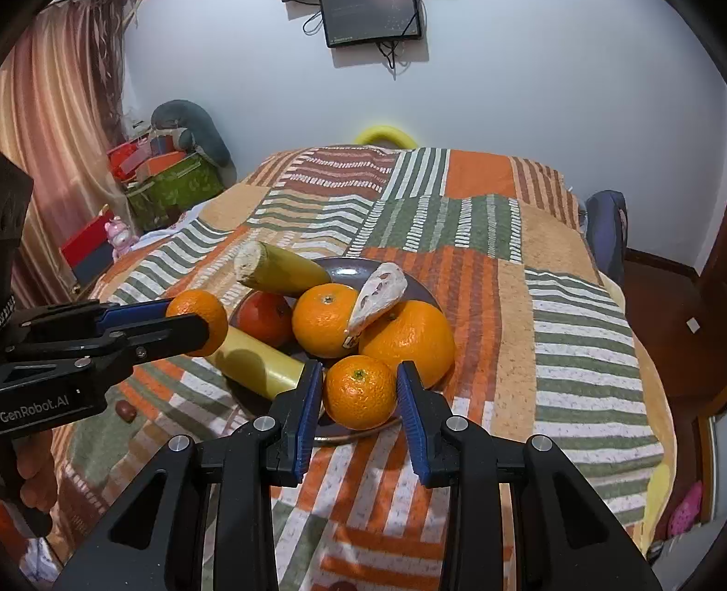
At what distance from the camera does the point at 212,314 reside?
0.133 meters

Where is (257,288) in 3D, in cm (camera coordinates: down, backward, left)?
(-0.5, -19.2, 7.5)

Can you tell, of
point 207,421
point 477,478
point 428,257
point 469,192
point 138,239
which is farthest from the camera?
point 138,239

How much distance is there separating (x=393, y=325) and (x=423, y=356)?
0.028 metres

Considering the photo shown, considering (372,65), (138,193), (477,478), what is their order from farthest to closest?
(138,193) → (372,65) → (477,478)

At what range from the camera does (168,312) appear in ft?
0.422

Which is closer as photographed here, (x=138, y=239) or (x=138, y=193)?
(x=138, y=239)

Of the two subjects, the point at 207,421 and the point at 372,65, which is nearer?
the point at 207,421

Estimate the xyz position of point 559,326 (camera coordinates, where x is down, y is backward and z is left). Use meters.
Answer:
(0.028, -0.218, -0.182)

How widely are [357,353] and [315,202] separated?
0.307 meters

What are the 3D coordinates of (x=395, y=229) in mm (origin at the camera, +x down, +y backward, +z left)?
(-86, -366, -41)

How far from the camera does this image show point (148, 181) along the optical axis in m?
1.078

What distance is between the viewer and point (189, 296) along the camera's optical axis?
0.132 meters

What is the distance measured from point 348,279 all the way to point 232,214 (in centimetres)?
28.9

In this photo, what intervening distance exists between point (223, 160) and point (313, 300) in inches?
61.46

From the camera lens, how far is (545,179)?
391 millimetres

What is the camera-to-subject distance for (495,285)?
0.276 meters

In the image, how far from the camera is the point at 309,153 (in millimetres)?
542

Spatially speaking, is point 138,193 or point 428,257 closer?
point 428,257

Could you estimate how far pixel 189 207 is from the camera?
129.2 centimetres

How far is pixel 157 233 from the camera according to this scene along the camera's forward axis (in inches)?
26.83

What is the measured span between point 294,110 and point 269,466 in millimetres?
1466

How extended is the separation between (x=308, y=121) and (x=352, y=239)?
113.8 cm
